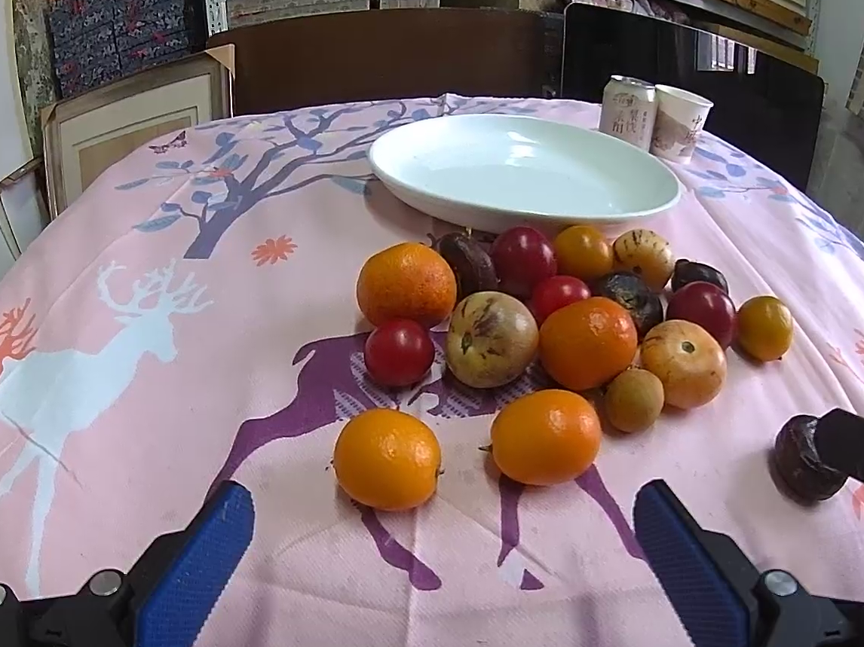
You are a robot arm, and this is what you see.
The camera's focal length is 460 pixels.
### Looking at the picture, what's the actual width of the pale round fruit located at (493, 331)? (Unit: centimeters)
The estimated width of the pale round fruit located at (493, 331) is 3.9 cm.

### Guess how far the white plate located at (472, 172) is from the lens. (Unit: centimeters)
The range from the camera to the white plate located at (472, 172) is 38.5 cm.

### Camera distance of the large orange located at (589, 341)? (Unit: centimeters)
Measured from the camera, the large orange located at (589, 341) is 18.5 cm away.

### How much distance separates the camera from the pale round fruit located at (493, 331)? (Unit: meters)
The distance from the camera to the pale round fruit located at (493, 331) is 0.185 m.

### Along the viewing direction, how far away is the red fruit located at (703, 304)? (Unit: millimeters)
The distance between the lens and the red fruit located at (703, 304) is 211 mm.

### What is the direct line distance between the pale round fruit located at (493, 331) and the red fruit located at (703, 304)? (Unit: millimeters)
The distance of the pale round fruit located at (493, 331) from the red fruit located at (703, 304) is about 118 mm.

